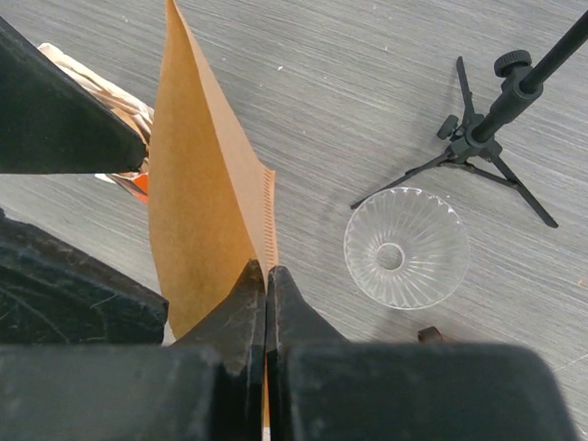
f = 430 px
| the spot at 490,266 compared to the spot at 228,123, nearer | the spot at 228,123 |
| true distance the spot at 333,237 to the spot at 234,351 | 13.8 inches |
| the spot at 447,71 camera range | 17.6 inches |
| the spot at 409,145 camera distance | 17.1 inches |
| real distance the spot at 409,145 to the spot at 228,123 | 13.3 inches |
| farthest of the spot at 173,158 and the spot at 234,351 | the spot at 173,158 |
